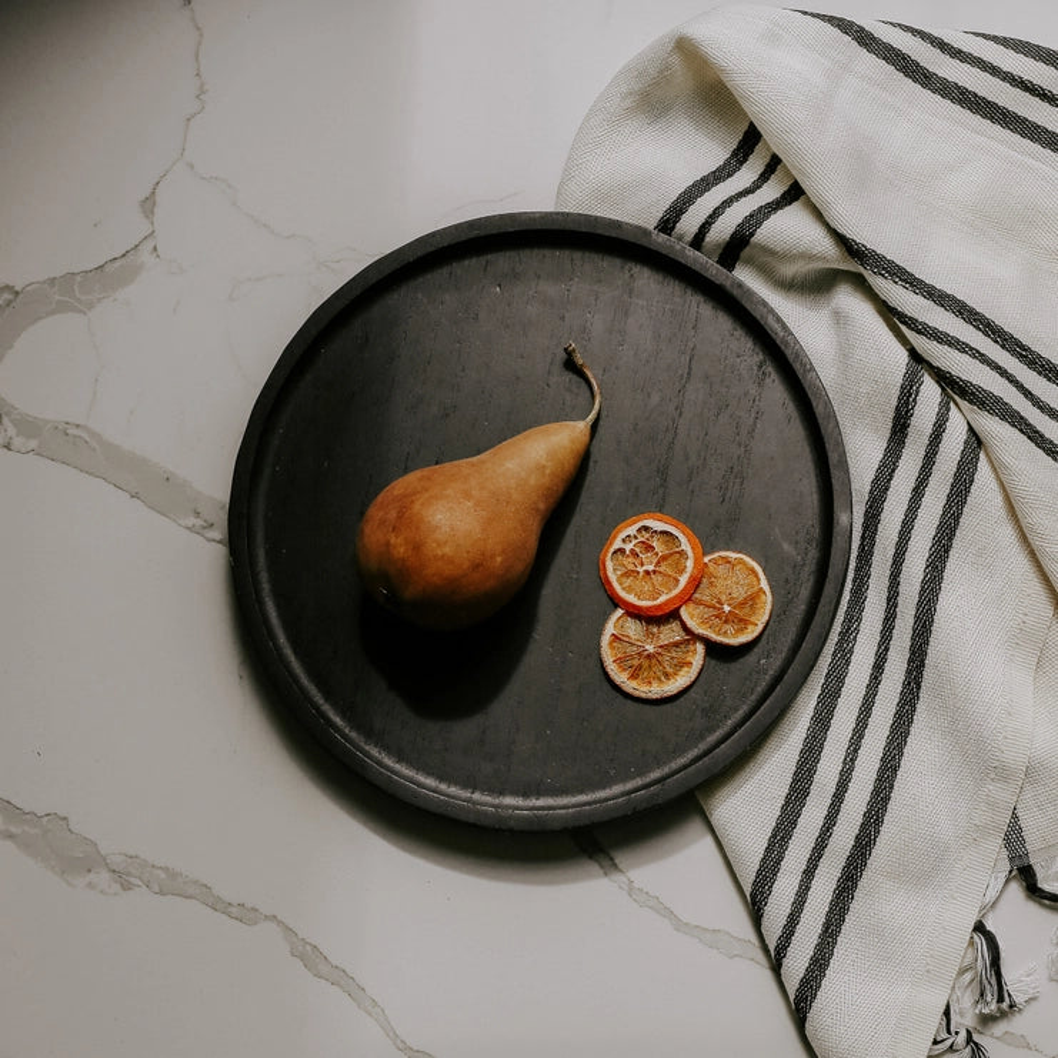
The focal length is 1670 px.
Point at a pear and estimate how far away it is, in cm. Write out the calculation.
Location: (470, 523)
Edges: (381, 603), (598, 406)
Apparent size = √((598 - 381)² + (603 - 406)²) = 293 px
Physical size ≈ 12.5 cm
Distance = focal length × physical size / apparent size = 1670 × 12.5 / 293 = 71.2 cm
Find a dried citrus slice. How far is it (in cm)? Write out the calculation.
Location: (650, 564)
Edges: (614, 600), (687, 529)
Apparent size = √((687 - 614)² + (600 - 529)²) = 102 px
Physical size ≈ 4.5 cm
Distance = focal length × physical size / apparent size = 1670 × 4.5 / 102 = 73.7 cm
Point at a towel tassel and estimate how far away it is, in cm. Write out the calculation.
Location: (994, 977)
Edges: (974, 923), (1014, 1010)
Apparent size = √((1014 - 974)² + (1010 - 923)²) = 96 px
Physical size ≈ 4.3 cm
Distance = focal length × physical size / apparent size = 1670 × 4.3 / 96 = 74.8 cm
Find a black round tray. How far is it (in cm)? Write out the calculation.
Location: (648, 453)
Edges: (366, 774), (700, 256)
Apparent size = √((700 - 366)² + (774 - 256)²) = 616 px
Physical size ≈ 28.1 cm
Distance = focal length × physical size / apparent size = 1670 × 28.1 / 616 = 76.2 cm
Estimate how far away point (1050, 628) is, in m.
0.75
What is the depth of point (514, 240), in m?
0.78
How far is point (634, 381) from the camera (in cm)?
76.8
